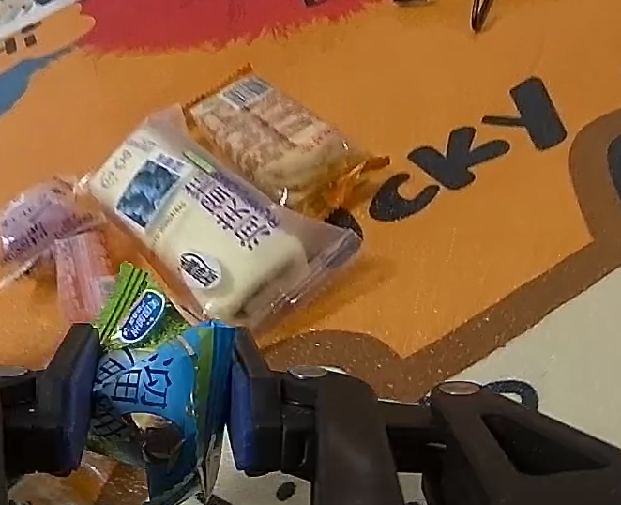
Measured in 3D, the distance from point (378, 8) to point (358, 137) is 119mm.
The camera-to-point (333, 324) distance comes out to 244mm.
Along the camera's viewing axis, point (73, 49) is 464mm out.
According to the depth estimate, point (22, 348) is 267mm from the camera.
